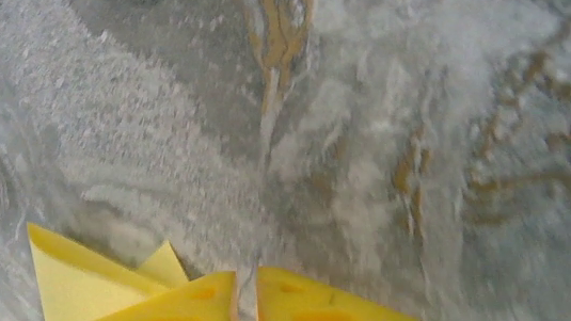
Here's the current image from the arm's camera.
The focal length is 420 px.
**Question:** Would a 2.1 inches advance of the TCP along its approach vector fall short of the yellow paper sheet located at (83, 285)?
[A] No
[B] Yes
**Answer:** [A]

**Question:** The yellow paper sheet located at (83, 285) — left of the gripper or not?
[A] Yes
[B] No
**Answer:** [A]

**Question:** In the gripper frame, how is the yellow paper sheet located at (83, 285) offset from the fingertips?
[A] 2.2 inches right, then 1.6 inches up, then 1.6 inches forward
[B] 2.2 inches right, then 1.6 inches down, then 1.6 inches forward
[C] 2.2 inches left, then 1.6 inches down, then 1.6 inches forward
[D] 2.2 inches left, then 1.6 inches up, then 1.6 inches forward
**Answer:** [C]

